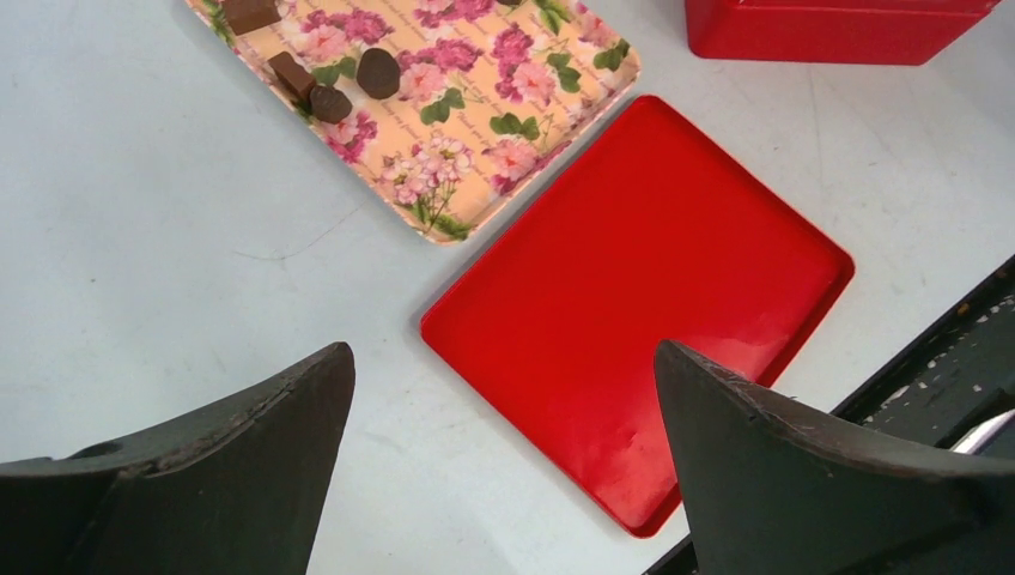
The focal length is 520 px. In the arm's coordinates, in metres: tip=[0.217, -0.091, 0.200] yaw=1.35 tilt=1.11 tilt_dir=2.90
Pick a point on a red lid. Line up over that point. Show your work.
Red lid: pixel (648, 301)
Going straight down, the gripper lands at: (495, 381)
Offset right in the picture: about 0.106 m
Offset up in the picture: about 0.054 m
Picture right, in the arm's axes = (cos(yaw), sin(yaw)) = (cos(1.35), sin(1.35)) = (0.219, 0.976)
Picture up, in the arm's axes = (-sin(yaw), cos(yaw)) = (-0.976, 0.219)
Move = offset right * picture right + offset up * picture up = 0.106 * (0.219, 0.976) + 0.054 * (-0.976, 0.219) = (-0.029, 0.115) m
New position = tip + move = (0.217, -0.091) + (-0.029, 0.115) = (0.188, 0.024) m
Distance to move = sqrt((-0.029)^2 + 0.115^2) = 0.119 m
Lined up before moving (within 0.02 m)? 0.119 >= 0.02, so no
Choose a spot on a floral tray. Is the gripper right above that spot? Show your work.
Floral tray: pixel (480, 73)
Going straight down, the gripper lands at: (495, 381)
Offset right in the picture: about -0.011 m
Offset up in the picture: about 0.228 m
Picture right, in the arm's axes = (cos(yaw), sin(yaw)) = (cos(1.35), sin(1.35)) = (0.219, 0.976)
Picture up, in the arm's axes = (-sin(yaw), cos(yaw)) = (-0.976, 0.219)
Move = offset right * picture right + offset up * picture up = -0.011 * (0.219, 0.976) + 0.228 * (-0.976, 0.219) = (-0.225, 0.039) m
New position = tip + move = (0.217, -0.091) + (-0.225, 0.039) = (-0.008, -0.052) m
Distance to move = sqrt((-0.225)^2 + 0.039^2) = 0.228 m
Lined up (within 0.02 m)? 0.228 >= 0.02, so no
